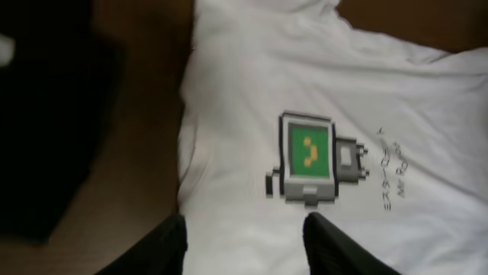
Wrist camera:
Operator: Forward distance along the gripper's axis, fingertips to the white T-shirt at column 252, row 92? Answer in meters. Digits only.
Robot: 0.220
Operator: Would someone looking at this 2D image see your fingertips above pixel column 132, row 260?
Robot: yes
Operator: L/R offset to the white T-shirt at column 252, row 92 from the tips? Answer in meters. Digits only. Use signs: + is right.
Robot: +0.009
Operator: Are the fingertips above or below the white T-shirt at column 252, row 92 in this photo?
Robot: below
